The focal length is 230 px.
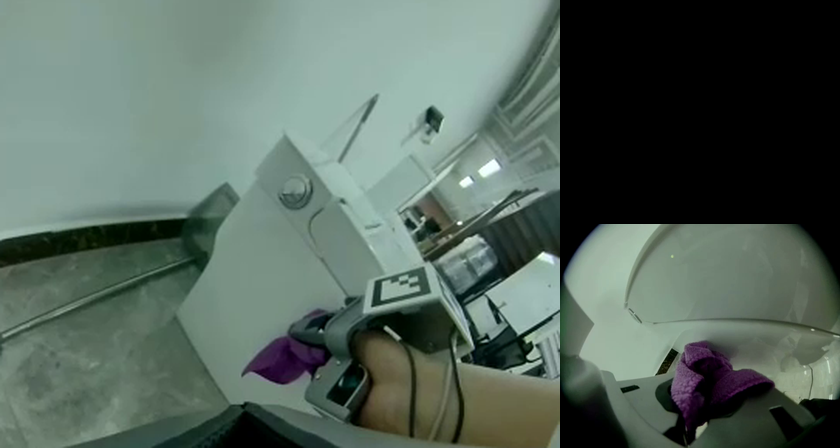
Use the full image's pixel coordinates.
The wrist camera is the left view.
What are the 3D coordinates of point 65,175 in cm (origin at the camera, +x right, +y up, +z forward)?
(-39.1, 11.8, 34.4)

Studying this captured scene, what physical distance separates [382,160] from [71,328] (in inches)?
71.42

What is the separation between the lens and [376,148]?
1332 millimetres

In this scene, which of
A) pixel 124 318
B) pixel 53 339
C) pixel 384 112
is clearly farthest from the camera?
pixel 384 112

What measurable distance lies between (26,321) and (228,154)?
63.3 cm

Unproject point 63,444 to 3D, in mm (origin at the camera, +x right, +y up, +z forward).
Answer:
(-369, -359, 174)

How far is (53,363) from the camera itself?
264 mm

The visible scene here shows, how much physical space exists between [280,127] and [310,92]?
0.129 metres

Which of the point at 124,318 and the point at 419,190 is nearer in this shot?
the point at 124,318

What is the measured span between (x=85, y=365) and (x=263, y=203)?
1.550ft

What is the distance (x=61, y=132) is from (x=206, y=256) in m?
0.520

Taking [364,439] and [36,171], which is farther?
[36,171]

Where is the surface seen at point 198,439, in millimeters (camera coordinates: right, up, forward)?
(-25, -70, 53)

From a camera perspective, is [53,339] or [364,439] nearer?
[364,439]

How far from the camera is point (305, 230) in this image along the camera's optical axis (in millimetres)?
333

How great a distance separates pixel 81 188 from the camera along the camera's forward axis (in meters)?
0.387

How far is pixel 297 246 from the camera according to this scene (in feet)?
1.133

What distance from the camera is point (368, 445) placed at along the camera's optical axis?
0.054 metres

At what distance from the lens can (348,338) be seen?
0.626 ft

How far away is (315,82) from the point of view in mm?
634

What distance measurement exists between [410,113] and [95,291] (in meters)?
1.574

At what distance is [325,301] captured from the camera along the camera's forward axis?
32.7 centimetres

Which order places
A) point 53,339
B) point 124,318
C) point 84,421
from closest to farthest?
1. point 84,421
2. point 53,339
3. point 124,318
